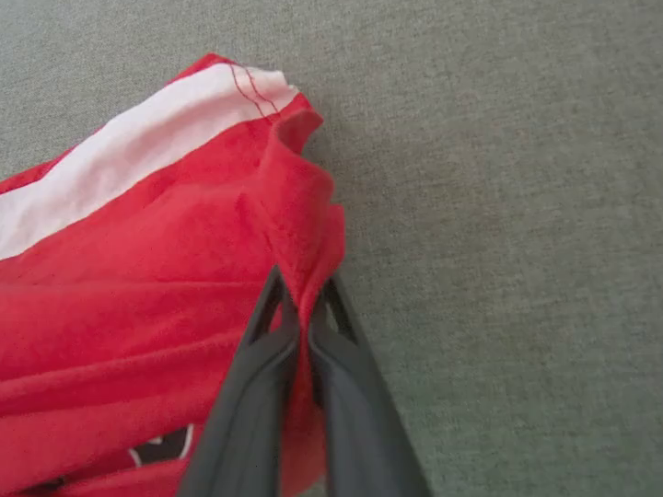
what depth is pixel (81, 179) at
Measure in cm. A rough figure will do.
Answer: 17 cm
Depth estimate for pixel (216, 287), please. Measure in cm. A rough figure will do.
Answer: 14 cm
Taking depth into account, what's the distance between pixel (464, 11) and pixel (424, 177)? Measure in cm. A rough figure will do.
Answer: 8 cm
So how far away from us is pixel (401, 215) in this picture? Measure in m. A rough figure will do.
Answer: 0.16 m
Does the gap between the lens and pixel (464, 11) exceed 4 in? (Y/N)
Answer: Y
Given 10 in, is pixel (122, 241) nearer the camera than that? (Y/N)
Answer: Y
